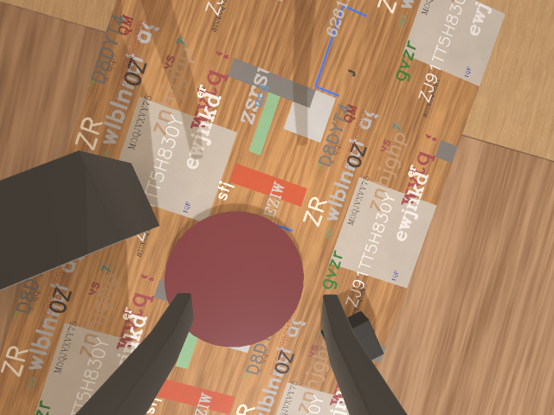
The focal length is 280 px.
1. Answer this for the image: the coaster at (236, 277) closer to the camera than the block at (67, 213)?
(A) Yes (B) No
(B)
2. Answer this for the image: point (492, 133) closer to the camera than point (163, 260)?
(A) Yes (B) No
(B)
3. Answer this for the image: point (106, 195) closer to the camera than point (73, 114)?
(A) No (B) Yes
(B)
